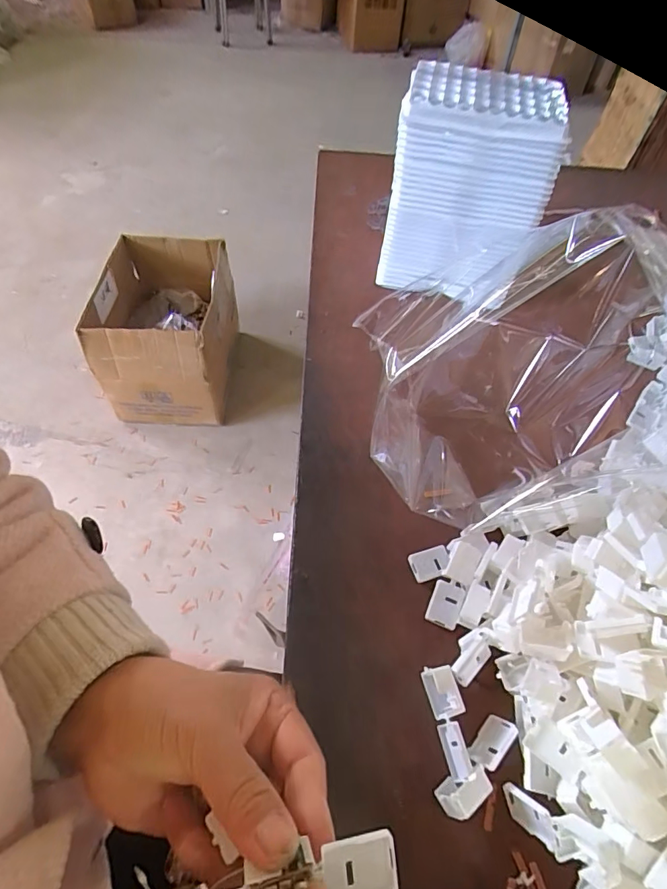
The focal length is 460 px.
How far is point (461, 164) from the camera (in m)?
0.382
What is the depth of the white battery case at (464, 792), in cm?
24.2
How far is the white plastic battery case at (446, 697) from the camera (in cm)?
27.0
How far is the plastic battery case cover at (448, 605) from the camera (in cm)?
30.1
